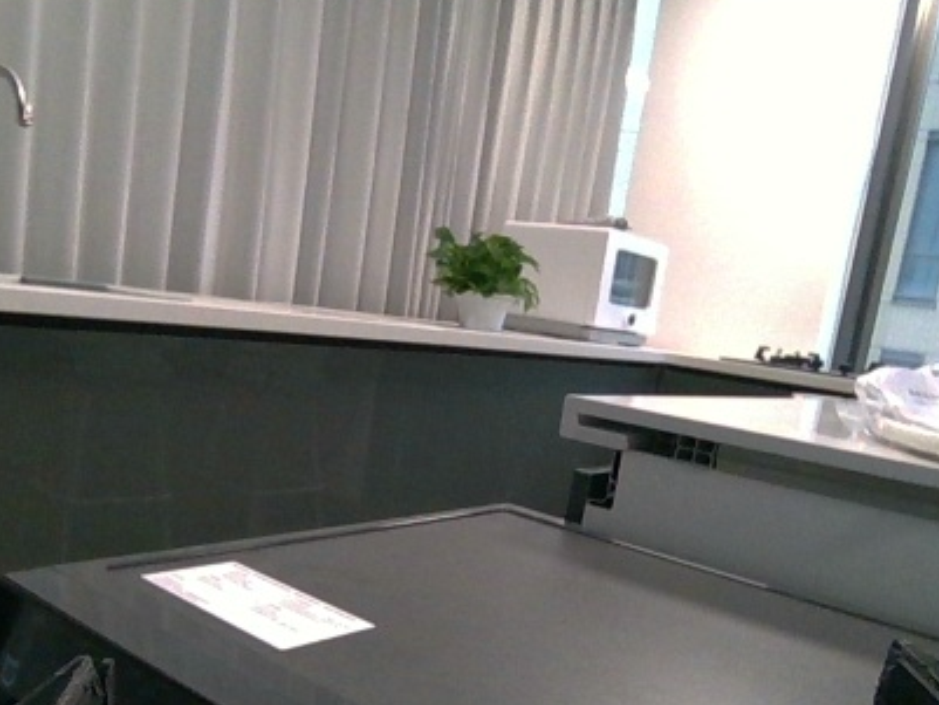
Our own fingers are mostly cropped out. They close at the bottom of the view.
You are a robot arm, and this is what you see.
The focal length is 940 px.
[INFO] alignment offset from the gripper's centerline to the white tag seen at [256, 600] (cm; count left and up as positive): [9, -26]
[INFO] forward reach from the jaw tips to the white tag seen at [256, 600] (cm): 34
